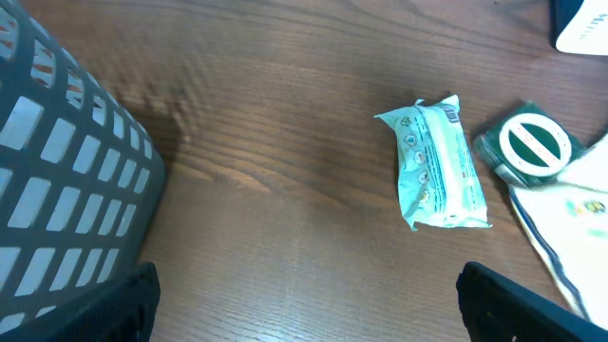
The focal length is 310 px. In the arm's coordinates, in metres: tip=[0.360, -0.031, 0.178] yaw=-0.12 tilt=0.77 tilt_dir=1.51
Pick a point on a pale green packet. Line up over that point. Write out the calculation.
Pale green packet: pixel (436, 163)
Going straight down, the gripper lands at: (317, 274)
Gap right in the image ≈ 0.100 m
Gap up in the image ≈ 0.089 m
Image right, in the arm's axes = (cos(yaw), sin(yaw)) = (cos(-0.12), sin(-0.12)) = (0.993, -0.120)
Image up, in the arm's axes = (-sin(yaw), cos(yaw)) = (0.120, 0.993)
Move = gap right × image right + gap up × image up = 0.100 × (0.993, -0.120) + 0.089 × (0.120, 0.993) = (0.110, 0.076) m
Target = tip + move = (0.360, -0.031) + (0.110, 0.076) = (0.470, 0.045) m
Length of the move = √(0.110² + 0.076²) = 0.134 m
Lined up to begin with (within 0.02 m)? 0.134 ≥ 0.02, so no
